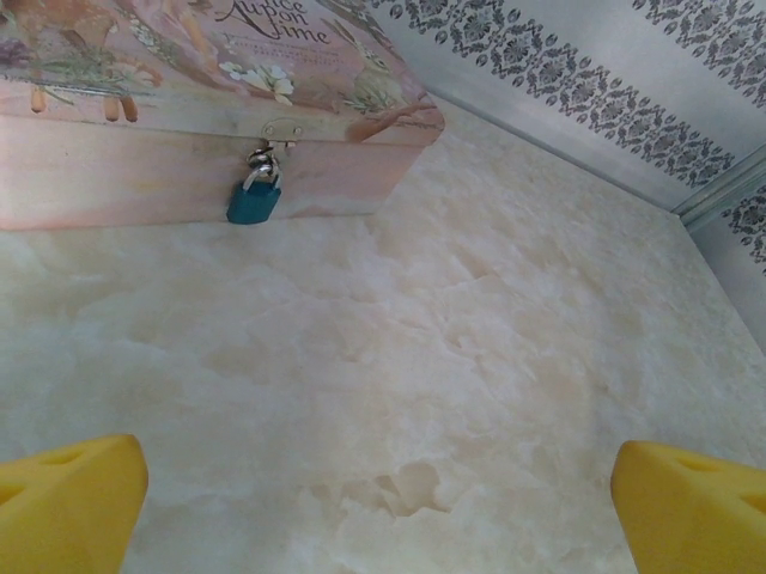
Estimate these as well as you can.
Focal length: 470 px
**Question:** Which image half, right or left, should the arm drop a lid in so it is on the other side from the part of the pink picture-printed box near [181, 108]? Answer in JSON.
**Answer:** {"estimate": "right"}

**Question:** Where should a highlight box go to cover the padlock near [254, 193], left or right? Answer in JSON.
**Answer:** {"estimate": "left"}

